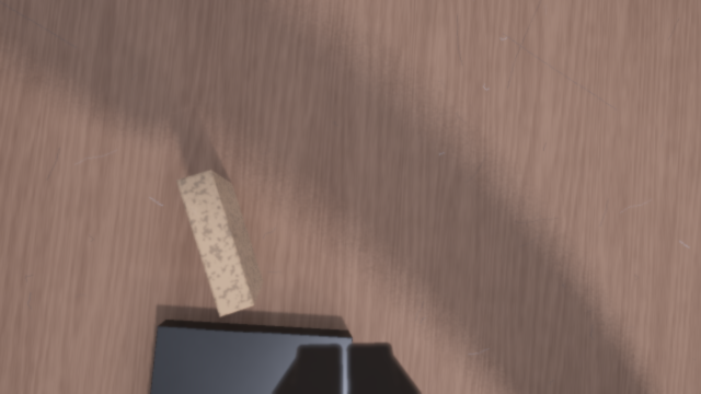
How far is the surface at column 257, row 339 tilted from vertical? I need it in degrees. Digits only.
90

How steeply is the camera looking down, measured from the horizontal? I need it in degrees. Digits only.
82

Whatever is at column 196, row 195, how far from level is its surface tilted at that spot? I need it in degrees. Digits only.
0

